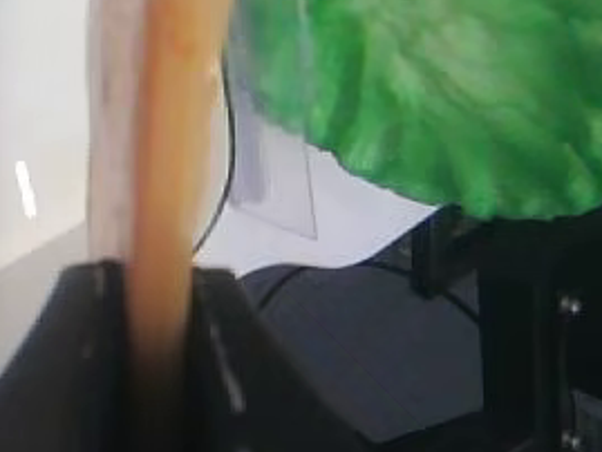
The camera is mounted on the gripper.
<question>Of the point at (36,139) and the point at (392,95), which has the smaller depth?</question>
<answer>the point at (36,139)</answer>
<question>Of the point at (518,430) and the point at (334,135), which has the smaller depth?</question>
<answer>the point at (334,135)</answer>
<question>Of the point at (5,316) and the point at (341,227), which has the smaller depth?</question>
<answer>the point at (5,316)</answer>
